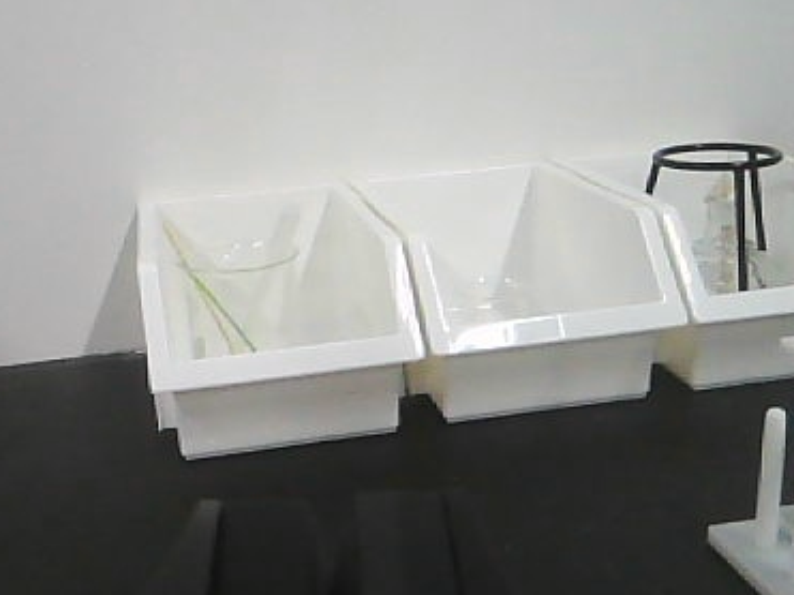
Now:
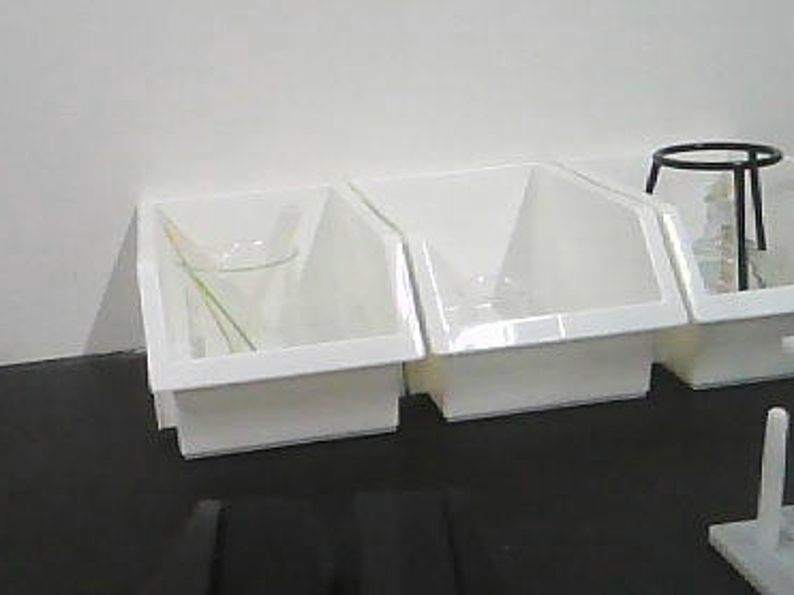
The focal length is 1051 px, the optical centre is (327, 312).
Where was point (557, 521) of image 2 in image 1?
[557, 521]
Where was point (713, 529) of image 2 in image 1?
[712, 529]
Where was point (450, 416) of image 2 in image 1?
[451, 416]
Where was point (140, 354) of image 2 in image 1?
[140, 355]
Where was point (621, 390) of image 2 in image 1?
[621, 391]
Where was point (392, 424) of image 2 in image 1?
[393, 425]
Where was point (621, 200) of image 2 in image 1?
[621, 200]
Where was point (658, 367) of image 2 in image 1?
[658, 367]
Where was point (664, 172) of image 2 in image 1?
[664, 172]
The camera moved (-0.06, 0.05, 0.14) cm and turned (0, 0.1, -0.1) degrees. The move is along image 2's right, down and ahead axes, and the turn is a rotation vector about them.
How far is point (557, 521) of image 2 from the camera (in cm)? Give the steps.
Match in image 1: (557, 521)
Lens distortion: small
Without the rotation = (557, 521) rotated by (0, -0.1, 0.1) degrees = (555, 521)
Disparity in x = 555 - 557 = -2 px, too small to triangulate
Estimated depth: about 52.2 cm
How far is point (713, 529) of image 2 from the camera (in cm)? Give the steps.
Match in image 1: (712, 529)
Lens distortion: small
Without the rotation = (712, 529) rotated by (0, -0.1, 0.1) degrees = (710, 530)
Disparity in x = 710 - 713 = -3 px, too small to triangulate
Estimated depth: about 49.5 cm
